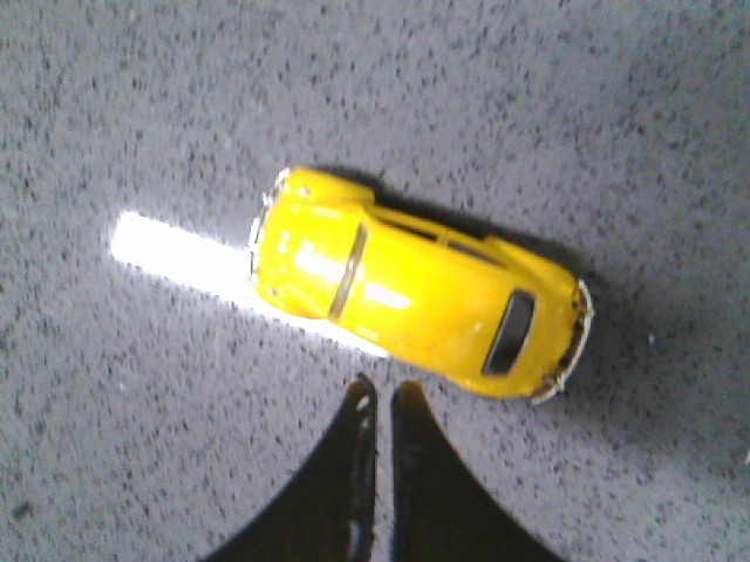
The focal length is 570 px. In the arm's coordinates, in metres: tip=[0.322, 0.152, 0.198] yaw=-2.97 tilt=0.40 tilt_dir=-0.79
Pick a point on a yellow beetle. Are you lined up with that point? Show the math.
Yellow beetle: pixel (485, 313)
Spot straight below the gripper: (420, 373)
Offset right in the picture ≈ 0.019 m
Offset up in the picture ≈ 0.018 m
Picture right, in the arm's axes = (cos(yaw), sin(yaw)) = (cos(-2.97), sin(-2.97)) = (-0.985, -0.171)
Picture up, in the arm's axes = (-sin(yaw), cos(yaw)) = (0.171, -0.985)
Move = offset right × picture right + offset up × picture up = 0.019 × (-0.985, -0.171) + 0.018 × (0.171, -0.985) = (-0.016, -0.021) m
Goal = tip + move = (0.322, 0.152) + (-0.016, -0.021) = (0.306, 0.131) m
Length of the move = √((-0.016)² + (-0.021)²) = 0.026 m
Lined up (within 0.02 m)? 0.026 ≥ 0.02, so no
